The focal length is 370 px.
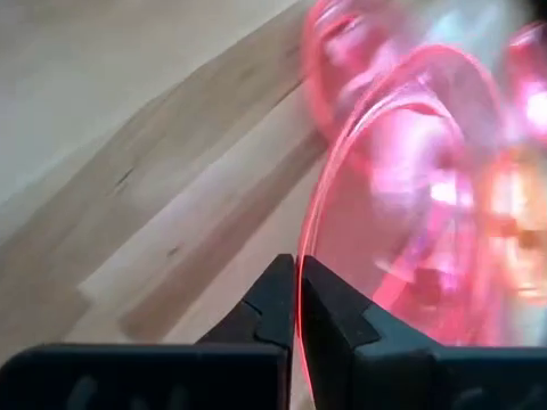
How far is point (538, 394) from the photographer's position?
0.04 m

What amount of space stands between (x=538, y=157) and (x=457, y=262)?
20.5cm

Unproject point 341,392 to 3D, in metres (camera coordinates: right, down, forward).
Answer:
(0.012, 0.033, 0.066)

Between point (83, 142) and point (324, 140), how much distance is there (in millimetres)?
155

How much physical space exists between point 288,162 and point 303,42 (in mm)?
93

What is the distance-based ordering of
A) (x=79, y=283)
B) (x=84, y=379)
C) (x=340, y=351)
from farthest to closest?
(x=79, y=283), (x=340, y=351), (x=84, y=379)

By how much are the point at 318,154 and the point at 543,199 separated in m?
0.29

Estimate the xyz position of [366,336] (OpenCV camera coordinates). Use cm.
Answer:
(1.5, 2.2, 6.1)

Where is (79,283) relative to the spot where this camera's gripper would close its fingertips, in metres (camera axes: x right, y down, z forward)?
(-0.092, 0.014, 0.047)

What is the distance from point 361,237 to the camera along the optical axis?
0.24 m

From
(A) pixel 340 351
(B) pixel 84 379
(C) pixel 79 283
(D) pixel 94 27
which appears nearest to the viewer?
(B) pixel 84 379

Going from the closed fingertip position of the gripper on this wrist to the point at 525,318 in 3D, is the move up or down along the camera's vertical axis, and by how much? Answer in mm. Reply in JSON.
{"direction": "down", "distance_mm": 86}

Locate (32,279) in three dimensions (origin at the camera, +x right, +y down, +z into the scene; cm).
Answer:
(-9.8, 3.0, 14.7)

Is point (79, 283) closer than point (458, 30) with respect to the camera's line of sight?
Yes

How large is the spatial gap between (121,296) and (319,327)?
119 mm

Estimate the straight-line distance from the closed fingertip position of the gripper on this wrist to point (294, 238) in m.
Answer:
0.12

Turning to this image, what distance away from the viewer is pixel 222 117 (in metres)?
0.21

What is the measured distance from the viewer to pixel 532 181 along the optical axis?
388mm

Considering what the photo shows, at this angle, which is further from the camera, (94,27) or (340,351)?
(94,27)

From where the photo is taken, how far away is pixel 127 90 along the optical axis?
0.601 ft

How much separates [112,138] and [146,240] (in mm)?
52

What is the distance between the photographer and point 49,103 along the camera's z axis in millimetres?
162

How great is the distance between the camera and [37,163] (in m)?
0.15

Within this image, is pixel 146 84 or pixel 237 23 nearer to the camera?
pixel 146 84

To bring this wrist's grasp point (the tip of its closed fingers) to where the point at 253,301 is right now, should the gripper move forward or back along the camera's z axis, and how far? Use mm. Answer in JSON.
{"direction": "back", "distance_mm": 36}

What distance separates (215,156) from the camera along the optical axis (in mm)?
207

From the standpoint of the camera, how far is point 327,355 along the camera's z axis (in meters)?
0.07
